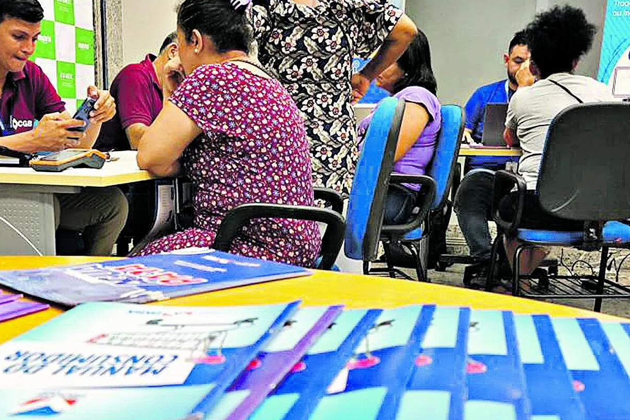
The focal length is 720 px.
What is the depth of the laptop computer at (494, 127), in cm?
446.1
